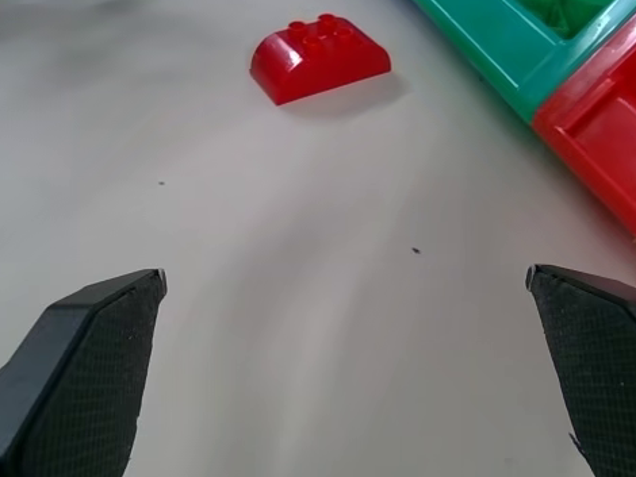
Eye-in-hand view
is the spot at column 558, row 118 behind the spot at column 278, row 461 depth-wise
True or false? True.
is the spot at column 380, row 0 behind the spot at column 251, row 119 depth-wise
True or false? True.
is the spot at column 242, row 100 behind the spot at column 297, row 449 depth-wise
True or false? True.
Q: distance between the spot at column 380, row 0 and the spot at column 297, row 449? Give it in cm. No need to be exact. 28 cm.
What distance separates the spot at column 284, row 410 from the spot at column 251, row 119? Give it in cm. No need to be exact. 14 cm.
